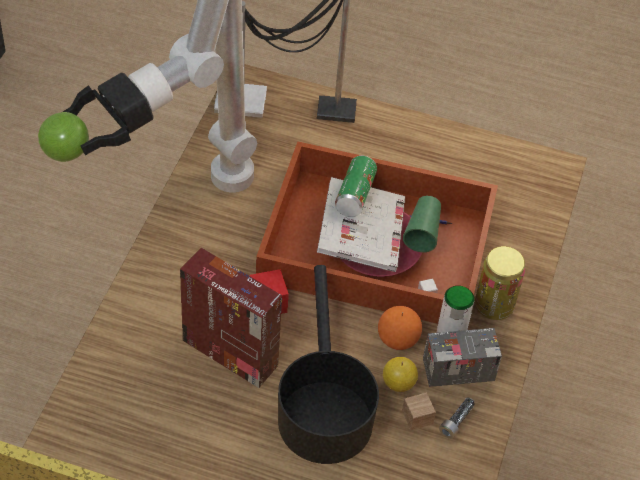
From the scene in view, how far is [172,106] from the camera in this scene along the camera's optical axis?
3772 millimetres

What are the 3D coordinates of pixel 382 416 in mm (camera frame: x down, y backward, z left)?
(308, -2369, -109)

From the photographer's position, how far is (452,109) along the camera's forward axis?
382.5 centimetres

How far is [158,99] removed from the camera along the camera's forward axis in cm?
229.2

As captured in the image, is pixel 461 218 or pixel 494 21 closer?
pixel 461 218

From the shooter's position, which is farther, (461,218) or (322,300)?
(461,218)

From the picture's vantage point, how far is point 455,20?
13.322 feet

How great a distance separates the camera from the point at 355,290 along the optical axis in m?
2.485

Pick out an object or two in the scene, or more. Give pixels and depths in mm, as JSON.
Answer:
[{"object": "pot", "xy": [326, 396], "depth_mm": 2383}, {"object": "block", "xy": [418, 411], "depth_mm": 2330}]

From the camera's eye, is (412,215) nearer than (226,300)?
No

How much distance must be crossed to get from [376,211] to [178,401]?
53.7 centimetres

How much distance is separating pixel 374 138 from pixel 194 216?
0.420m

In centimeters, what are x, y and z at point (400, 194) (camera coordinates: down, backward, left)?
(-9.0, -269.0, -15.9)

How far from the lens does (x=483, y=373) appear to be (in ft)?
7.880

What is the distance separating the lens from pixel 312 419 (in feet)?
7.718

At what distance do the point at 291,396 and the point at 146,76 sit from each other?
0.607 metres

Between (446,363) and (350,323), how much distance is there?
21.8cm

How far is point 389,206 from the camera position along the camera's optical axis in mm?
2610
